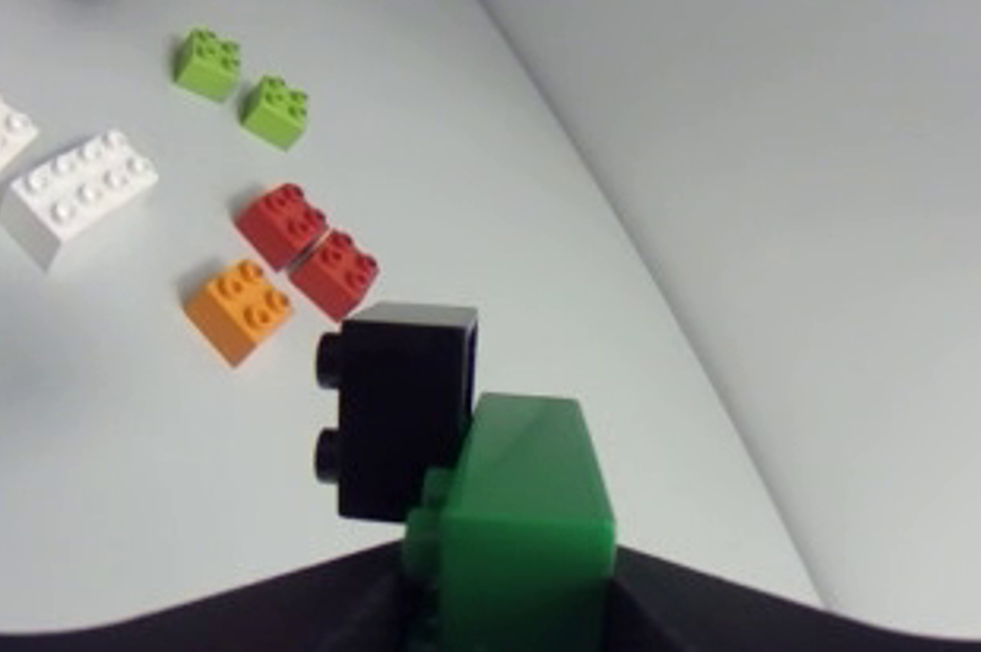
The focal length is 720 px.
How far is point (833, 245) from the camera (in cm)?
66.4
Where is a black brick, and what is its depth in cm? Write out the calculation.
Pixel: (393, 413)
Edges: (340, 414), (469, 414)
Apparent size = 469 - 340 = 129 px
Real size: about 2.0 cm
Distance = focal length * real size / apparent size = 720 * 2.0 / 129 = 11.2 cm
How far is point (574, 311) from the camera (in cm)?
55.0
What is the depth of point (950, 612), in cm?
60.5
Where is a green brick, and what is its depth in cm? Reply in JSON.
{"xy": [514, 501], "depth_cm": 8.2}
